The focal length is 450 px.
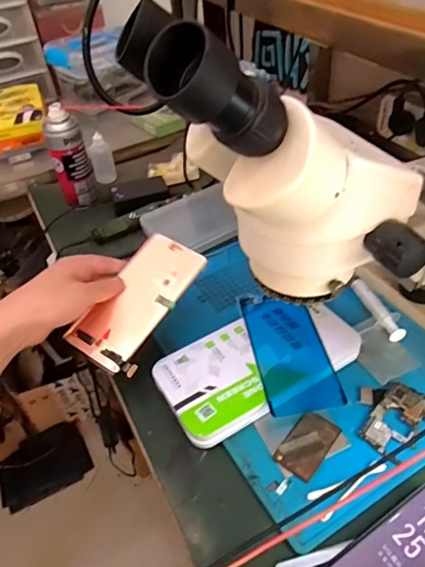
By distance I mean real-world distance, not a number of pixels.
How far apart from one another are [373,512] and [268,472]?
87mm

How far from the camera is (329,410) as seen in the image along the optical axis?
16.54 inches

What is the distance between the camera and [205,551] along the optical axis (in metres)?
0.350

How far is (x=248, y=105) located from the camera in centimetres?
22.9

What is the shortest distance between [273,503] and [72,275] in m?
0.271

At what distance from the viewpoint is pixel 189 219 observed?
69.2 cm

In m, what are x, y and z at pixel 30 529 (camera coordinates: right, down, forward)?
(-0.439, 0.592, 1.088)

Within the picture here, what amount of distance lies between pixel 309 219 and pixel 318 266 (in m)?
0.063

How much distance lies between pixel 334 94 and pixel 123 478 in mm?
1030

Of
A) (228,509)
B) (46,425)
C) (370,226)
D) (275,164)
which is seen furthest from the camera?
(46,425)

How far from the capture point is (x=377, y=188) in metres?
0.284

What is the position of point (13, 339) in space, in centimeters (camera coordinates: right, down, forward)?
(-17.2, 4.9, 39.2)

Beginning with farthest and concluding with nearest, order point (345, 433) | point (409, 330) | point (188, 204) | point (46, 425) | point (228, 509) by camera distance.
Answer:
point (46, 425) → point (188, 204) → point (409, 330) → point (345, 433) → point (228, 509)

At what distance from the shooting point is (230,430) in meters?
0.407

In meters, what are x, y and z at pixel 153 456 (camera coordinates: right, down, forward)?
(-0.053, 0.157, 0.410)

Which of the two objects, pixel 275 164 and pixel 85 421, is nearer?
pixel 275 164

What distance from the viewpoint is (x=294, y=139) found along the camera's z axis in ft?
0.831

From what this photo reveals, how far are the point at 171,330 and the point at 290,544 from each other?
249 mm

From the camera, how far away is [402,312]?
48.9cm

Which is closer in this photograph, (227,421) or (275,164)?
(275,164)

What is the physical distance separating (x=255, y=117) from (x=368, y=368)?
0.313 meters

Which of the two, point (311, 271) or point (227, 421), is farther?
point (227, 421)

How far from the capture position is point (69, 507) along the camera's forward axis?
3.686ft
